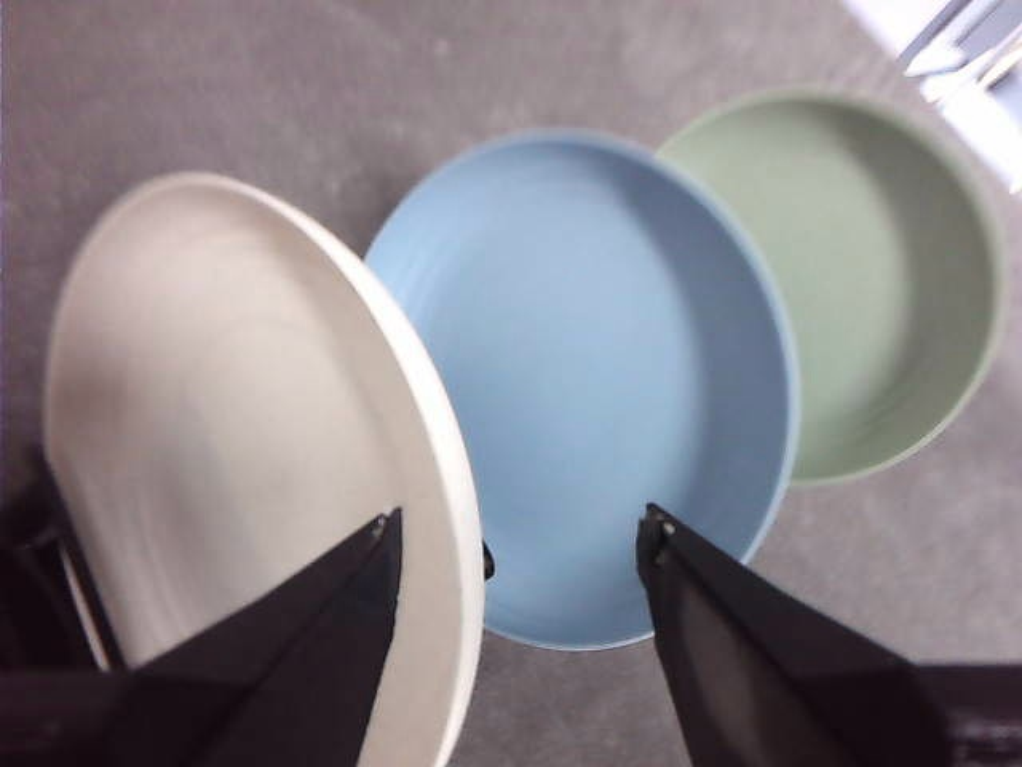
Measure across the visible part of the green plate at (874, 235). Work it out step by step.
Actual size ≈ 17.4 cm
Edge pixels: (785, 92), (928, 438)
Apparent size = √((928 - 785)² + (438 - 92)²) = 374 px
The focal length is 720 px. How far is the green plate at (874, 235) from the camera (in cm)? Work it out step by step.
Distance = focal length · actual size / apparent size = 720 · 17.4 / 374 = 33.5 cm
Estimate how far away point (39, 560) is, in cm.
26.7
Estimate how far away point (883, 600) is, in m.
0.431
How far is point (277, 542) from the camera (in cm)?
23.8
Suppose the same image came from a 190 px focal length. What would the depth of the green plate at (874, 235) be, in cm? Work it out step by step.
Distance = focal length · actual size / apparent size = 190 · 17.4 / 374 = 8.8 cm
